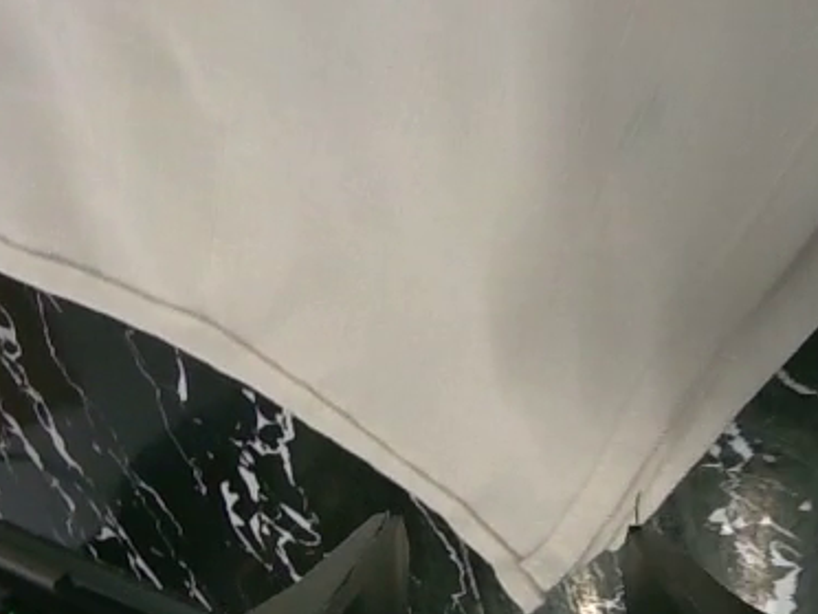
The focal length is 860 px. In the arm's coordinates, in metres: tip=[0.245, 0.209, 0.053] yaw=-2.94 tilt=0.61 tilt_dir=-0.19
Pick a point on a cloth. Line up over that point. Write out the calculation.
Cloth: at (500, 177)
Spot straight below the gripper: (610, 426)
Offset right in the image ≈ -0.024 m
Offset up in the image ≈ 0.048 m
Image right, in the arm's axes = (cos(yaw), sin(yaw)) = (cos(-2.94), sin(-2.94)) = (-0.980, -0.200)
Image up, in the arm's axes = (-sin(yaw), cos(yaw)) = (0.200, -0.980)
Move = offset right × image right + offset up × image up = -0.024 × (-0.980, -0.200) + 0.048 × (0.200, -0.980) = (0.033, -0.042) m
New position = tip + move = (0.245, 0.209) + (0.033, -0.042) = (0.278, 0.167) m
Distance to move = √(0.033² + (-0.042)²) = 0.053 m
Lined up already (within 0.02 m)? 0.053 ≥ 0.02, so no
